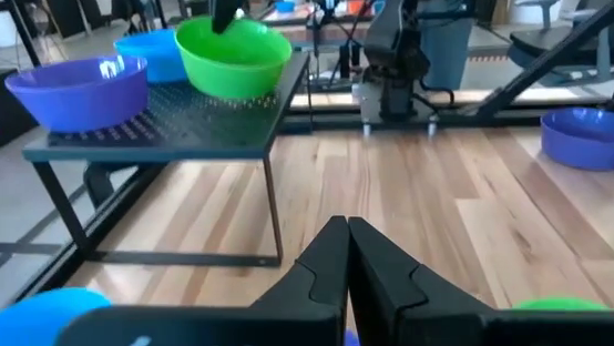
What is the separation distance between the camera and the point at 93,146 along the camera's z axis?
0.300 metres

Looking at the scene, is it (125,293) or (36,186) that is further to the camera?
(36,186)

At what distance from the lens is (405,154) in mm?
511

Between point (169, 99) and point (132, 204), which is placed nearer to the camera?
point (169, 99)

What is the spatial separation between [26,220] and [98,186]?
1.667 m

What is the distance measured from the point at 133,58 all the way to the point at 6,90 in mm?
2742

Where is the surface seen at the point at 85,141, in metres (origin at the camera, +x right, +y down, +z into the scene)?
(-0.187, -0.027, 0.310)

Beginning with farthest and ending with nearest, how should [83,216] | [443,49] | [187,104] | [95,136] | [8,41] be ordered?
[8,41] → [443,49] → [83,216] → [187,104] → [95,136]

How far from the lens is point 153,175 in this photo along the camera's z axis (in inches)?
19.70

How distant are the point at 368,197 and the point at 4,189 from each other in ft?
7.573

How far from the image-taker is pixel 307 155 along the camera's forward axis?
528 mm

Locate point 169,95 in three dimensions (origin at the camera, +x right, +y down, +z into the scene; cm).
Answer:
(-15.0, -8.4, 39.7)

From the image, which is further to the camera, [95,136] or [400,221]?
[400,221]

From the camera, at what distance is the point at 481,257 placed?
335 millimetres

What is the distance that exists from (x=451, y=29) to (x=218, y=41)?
132.3 cm

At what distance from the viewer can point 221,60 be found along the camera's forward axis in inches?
16.66

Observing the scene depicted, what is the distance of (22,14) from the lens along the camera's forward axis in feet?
9.940

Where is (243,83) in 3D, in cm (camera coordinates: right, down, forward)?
(-6.2, -8.7, 35.2)

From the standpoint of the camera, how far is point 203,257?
1.192ft

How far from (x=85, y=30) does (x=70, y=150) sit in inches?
162.81

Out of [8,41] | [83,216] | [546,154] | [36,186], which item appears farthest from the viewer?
[8,41]

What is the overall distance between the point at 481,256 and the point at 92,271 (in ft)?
1.250

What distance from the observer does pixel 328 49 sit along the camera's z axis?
1.550 m
